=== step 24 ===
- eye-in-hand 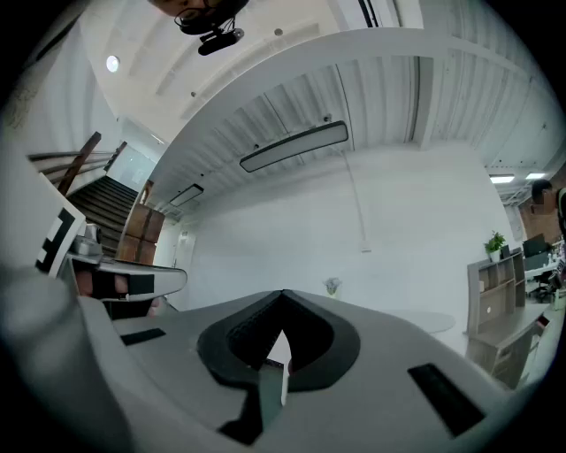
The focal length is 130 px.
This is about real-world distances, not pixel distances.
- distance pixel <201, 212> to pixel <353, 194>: 10.1 feet
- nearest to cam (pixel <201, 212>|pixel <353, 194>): pixel <353, 194>
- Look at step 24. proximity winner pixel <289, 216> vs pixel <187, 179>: pixel <289, 216>
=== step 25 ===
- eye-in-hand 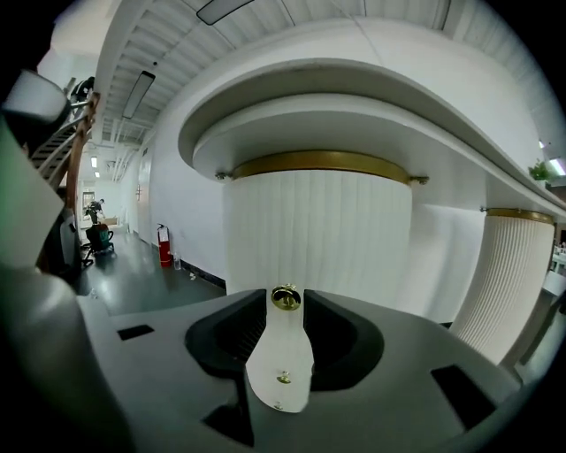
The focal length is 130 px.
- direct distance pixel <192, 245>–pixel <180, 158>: 3.1 feet
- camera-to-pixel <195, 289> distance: 3.0 feet
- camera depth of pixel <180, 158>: 3.7 feet
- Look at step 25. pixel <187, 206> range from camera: 3.5 feet
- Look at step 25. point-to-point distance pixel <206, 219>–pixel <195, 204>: 0.6 feet
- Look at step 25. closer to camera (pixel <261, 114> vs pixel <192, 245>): pixel <261, 114>
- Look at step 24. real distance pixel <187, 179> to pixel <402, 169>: 11.1 feet
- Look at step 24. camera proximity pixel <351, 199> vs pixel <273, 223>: pixel <351, 199>
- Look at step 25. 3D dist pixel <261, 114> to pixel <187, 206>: 4.3 feet
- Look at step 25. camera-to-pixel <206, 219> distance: 3.2 feet
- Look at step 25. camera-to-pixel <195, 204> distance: 3.3 feet
